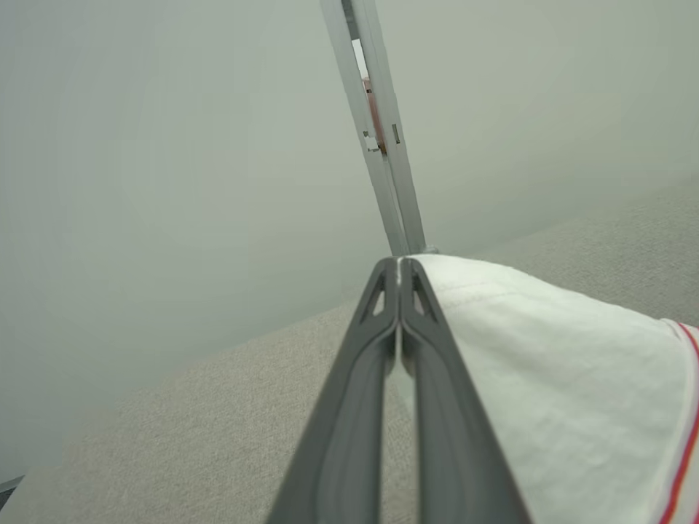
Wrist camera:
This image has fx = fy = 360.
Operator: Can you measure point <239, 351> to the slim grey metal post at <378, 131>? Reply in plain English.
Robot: It comes to 43.5 cm.
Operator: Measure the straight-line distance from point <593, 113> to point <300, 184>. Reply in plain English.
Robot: Best guess: 62.5 cm.
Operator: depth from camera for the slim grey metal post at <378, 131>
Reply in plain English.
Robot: Around 62.9 cm.
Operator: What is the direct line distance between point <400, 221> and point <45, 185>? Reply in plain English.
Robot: Around 58.2 cm.
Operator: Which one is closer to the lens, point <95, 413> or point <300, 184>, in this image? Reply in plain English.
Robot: It's point <95, 413>.
